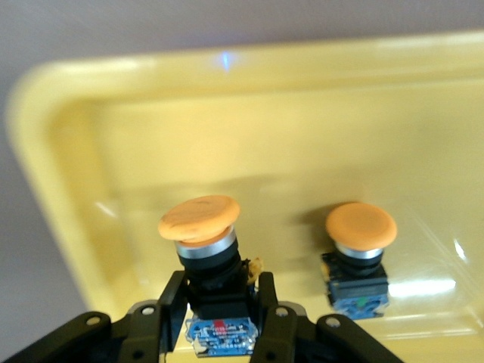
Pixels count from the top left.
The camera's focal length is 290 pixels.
Q: What's the grasp width for the yellow-orange cap located at 360,226? Tell me briefly.
A: Somewhere near 41 millimeters.
